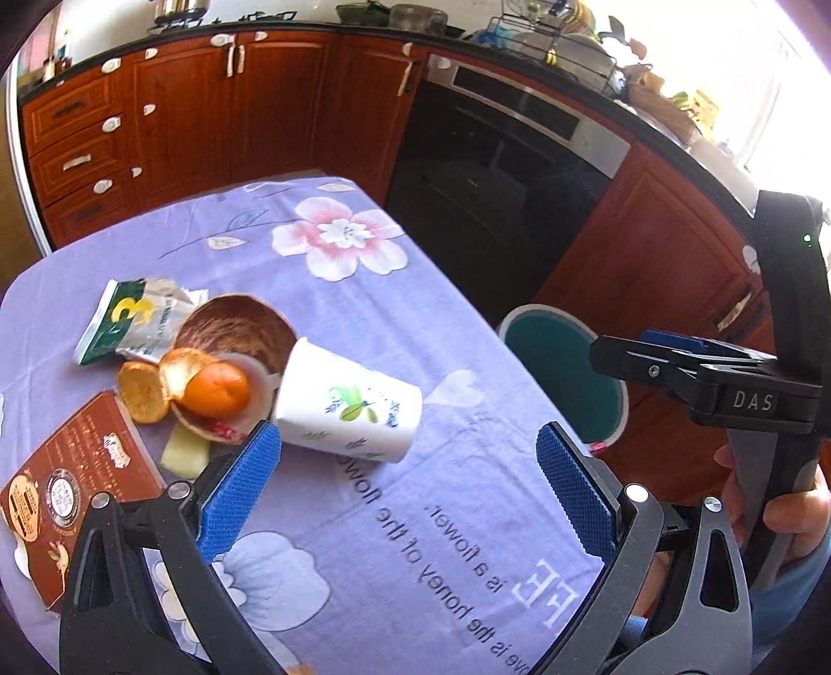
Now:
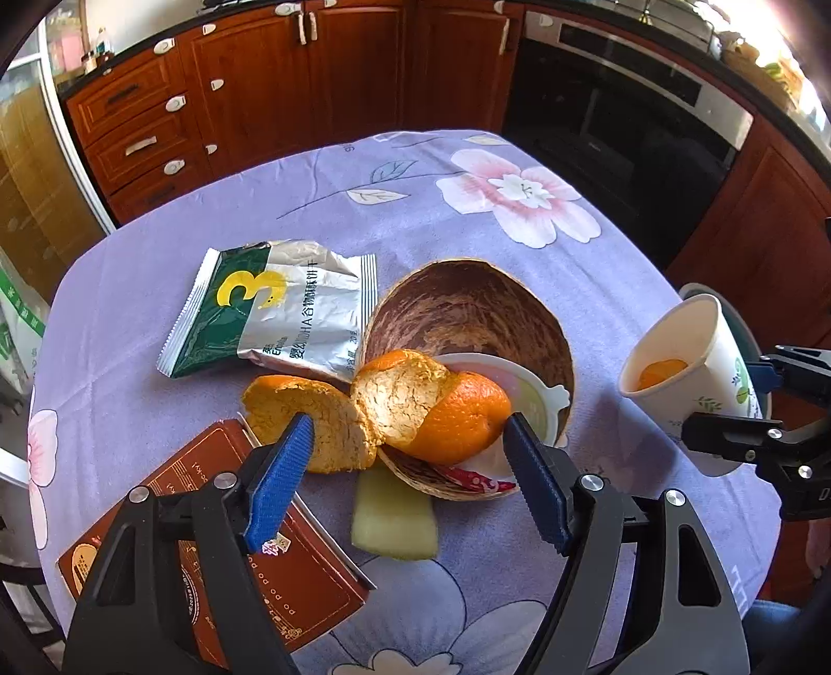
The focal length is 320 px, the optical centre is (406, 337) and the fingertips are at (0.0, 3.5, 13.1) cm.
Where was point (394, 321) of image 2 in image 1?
[196, 333]
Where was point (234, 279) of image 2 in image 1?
[123, 303]
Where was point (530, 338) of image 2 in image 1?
[285, 347]
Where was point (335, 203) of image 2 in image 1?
[197, 248]
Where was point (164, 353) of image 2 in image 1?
[77, 349]
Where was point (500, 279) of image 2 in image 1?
[261, 307]
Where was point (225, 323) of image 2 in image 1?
[114, 333]
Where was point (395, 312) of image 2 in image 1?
[196, 328]
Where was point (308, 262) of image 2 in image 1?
[167, 294]
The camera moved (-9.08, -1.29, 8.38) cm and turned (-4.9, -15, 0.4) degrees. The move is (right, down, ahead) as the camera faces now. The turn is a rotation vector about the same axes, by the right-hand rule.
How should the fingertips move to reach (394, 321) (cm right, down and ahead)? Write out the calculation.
In image 1: (196, 333)
Lens distortion: too large to triangulate
Depth by eye ≈ 14.2 cm
Right of the camera = (x - centre x) * depth / focal length = (394 - 406) * 14.2 / 320 = -0.5 cm
Down from the camera = (y - centre y) * depth / focal length = (321 - 337) * 14.2 / 320 = -0.7 cm
From the fingertips = (right, down, depth) - fingertips = (-0.5, -0.7, 14.2) - (0.0, 3.5, 13.1) = (-0.5, -4.2, 1.1) cm
Between the fingers? no
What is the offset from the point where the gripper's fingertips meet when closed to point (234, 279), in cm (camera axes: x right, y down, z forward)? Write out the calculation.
In image 1: (123, 303)
Lens distortion: too large to triangulate
Depth by eye ≈ 18.5 cm
Right of the camera ≈ -11.2 cm
Down from the camera ≈ -3.8 cm
From the fingertips = (right, down, depth) - fingertips = (-11.2, -3.8, 18.5) - (0.0, 3.5, 13.1) = (-11.2, -7.3, 5.4) cm
Between the fingers? no
